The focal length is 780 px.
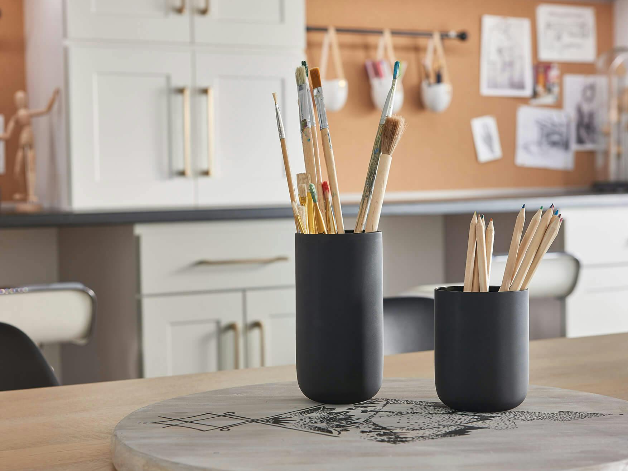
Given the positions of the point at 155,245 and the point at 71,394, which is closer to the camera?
the point at 71,394

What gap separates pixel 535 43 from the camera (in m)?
3.30

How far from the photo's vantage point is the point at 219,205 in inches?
93.2

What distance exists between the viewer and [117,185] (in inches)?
90.4

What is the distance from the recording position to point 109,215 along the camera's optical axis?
6.74 feet

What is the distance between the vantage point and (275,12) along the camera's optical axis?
246 centimetres

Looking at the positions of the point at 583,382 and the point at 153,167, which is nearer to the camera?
the point at 583,382

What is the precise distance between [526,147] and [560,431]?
285 centimetres

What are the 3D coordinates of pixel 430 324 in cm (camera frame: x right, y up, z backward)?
(19, -14, -127)

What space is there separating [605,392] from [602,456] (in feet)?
0.90

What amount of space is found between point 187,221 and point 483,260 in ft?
5.13

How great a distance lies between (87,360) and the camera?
2.56m

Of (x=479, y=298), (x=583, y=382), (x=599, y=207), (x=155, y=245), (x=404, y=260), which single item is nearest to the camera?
(x=479, y=298)

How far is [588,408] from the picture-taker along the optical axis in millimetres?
664

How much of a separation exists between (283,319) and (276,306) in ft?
0.15

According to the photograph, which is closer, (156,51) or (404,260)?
(156,51)

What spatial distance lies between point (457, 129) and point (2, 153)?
1.72m

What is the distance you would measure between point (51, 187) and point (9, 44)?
540 millimetres

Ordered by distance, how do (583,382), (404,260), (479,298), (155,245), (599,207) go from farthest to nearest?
(404,260) → (599,207) → (155,245) → (583,382) → (479,298)

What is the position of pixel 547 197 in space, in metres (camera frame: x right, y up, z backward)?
(0.81, 0.13, -2.71)

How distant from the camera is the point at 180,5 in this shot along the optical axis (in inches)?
91.6

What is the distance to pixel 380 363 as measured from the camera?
70 centimetres

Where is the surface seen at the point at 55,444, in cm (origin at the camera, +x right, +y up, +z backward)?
(-21, -17, -64)
